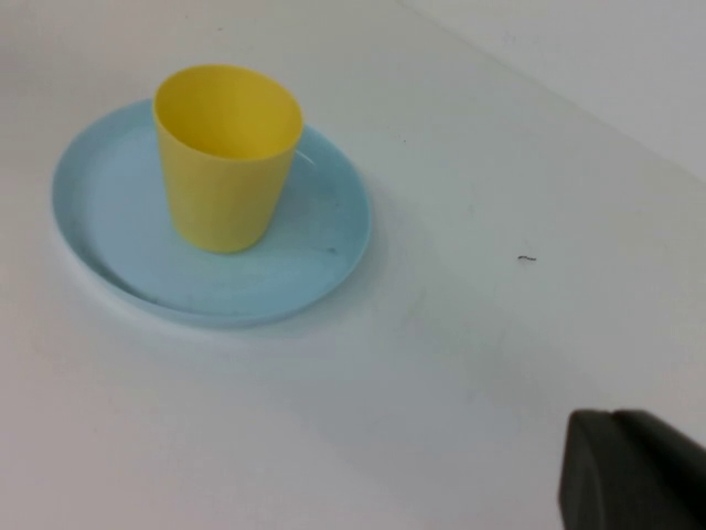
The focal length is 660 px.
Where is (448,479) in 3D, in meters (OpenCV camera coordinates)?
(0.055, 0.109, 0.350)

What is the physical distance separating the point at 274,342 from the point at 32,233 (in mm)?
154

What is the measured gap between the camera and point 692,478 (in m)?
0.090

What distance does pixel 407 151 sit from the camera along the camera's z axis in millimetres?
515

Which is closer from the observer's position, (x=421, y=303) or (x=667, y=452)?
(x=667, y=452)

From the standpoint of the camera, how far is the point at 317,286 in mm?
408

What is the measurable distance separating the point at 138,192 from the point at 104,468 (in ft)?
0.585

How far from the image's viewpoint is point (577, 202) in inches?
20.47

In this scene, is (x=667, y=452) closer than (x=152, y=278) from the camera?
Yes

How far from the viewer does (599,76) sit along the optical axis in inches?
23.12

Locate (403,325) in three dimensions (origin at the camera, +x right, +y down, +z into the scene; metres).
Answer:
(0.036, 0.032, 0.408)

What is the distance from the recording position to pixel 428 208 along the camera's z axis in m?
0.480

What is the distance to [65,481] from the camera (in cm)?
30.9

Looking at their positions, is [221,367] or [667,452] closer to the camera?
[667,452]

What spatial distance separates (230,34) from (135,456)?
0.371 meters

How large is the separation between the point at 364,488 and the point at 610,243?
28.0 cm

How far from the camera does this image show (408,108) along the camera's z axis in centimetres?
54.9

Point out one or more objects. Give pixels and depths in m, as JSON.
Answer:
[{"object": "cup", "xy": [226, 166], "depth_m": 0.338}, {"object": "plate", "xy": [105, 221], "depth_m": 0.403}]
